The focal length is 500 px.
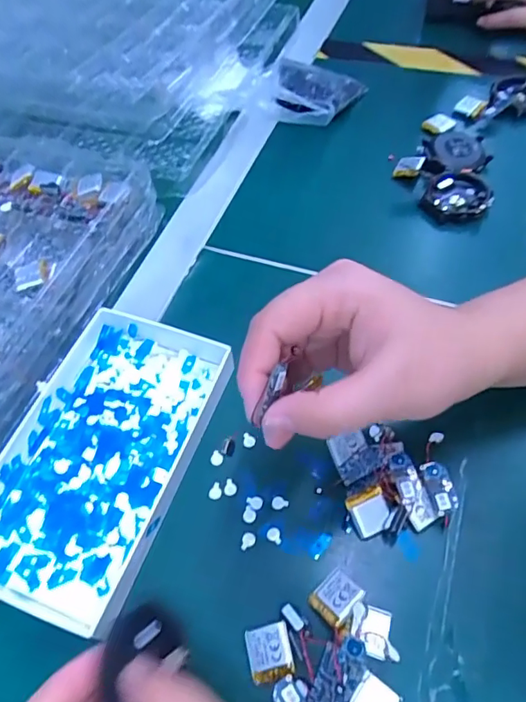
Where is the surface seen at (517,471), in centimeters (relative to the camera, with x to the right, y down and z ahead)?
(14.8, 7.1, 29.2)

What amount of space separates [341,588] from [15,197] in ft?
1.187

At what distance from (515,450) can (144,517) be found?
0.728 feet

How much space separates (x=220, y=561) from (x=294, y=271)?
0.213 meters

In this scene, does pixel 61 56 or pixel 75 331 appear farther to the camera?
pixel 61 56

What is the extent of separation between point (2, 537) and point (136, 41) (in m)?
0.462

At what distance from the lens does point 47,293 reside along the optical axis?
35.2 cm

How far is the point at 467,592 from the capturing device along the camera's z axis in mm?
263

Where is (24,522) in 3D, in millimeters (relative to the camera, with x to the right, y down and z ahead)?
(-140, 100, 289)

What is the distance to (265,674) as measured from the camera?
241mm

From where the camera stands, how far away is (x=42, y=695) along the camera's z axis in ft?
0.564

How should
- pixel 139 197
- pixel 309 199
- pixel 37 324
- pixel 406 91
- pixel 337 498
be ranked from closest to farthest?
pixel 337 498, pixel 37 324, pixel 139 197, pixel 309 199, pixel 406 91

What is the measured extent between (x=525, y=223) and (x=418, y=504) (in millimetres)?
252

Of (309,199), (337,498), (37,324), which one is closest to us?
(337,498)

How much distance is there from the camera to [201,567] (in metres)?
0.272

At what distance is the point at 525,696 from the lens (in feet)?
0.772

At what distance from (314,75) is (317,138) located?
0.068 meters

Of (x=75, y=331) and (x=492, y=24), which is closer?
(x=75, y=331)

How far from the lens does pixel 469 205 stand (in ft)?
1.298

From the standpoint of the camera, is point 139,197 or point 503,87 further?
point 503,87

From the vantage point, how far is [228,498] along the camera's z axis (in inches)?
11.51

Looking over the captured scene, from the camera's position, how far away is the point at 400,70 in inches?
20.24

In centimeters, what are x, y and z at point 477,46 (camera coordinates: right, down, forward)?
(23.1, -32.8, 54.1)
